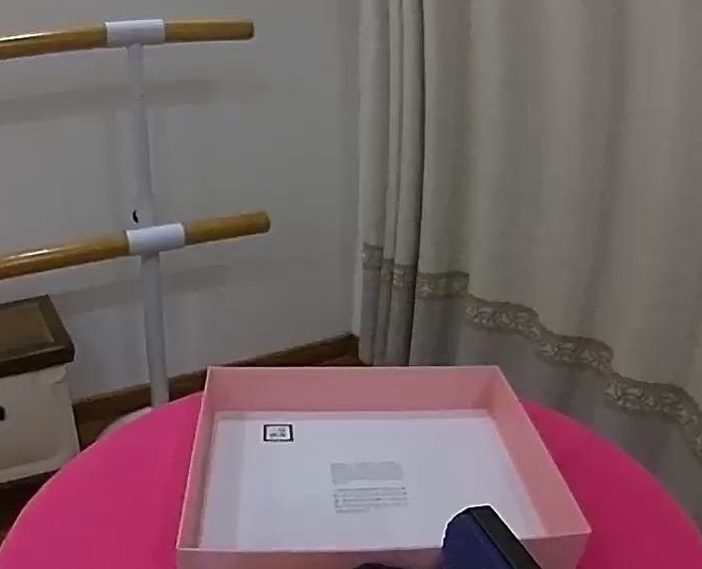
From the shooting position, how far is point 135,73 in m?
1.282

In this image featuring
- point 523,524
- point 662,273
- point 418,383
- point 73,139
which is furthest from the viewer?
point 73,139

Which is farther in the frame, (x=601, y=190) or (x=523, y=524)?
(x=601, y=190)

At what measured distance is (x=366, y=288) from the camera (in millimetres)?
2092

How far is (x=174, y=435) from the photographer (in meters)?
0.545

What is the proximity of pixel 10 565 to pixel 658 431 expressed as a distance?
126.0cm

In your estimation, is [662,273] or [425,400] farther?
[662,273]

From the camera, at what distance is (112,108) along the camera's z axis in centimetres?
149.5

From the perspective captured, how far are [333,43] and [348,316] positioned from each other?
2.944 feet

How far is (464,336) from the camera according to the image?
1737 mm

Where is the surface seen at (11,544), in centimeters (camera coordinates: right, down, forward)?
(-24.1, 19.2, 39.3)

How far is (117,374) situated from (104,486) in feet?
4.364

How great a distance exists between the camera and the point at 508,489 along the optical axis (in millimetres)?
510

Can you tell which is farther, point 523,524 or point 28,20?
point 28,20

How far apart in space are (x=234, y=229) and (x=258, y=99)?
1.678 feet

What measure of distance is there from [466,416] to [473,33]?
114.9 centimetres

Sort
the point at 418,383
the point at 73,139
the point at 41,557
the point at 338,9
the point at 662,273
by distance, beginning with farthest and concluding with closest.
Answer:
the point at 338,9
the point at 73,139
the point at 662,273
the point at 418,383
the point at 41,557

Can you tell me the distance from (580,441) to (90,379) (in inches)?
57.00

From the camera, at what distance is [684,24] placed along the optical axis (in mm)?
1003

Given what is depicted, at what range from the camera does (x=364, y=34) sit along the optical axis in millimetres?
1834

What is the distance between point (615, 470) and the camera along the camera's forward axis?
0.540 metres

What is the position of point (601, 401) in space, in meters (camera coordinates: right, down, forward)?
(0.597, 0.253, 1.406)

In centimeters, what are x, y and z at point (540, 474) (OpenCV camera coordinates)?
(16.3, 15.0, 50.0)
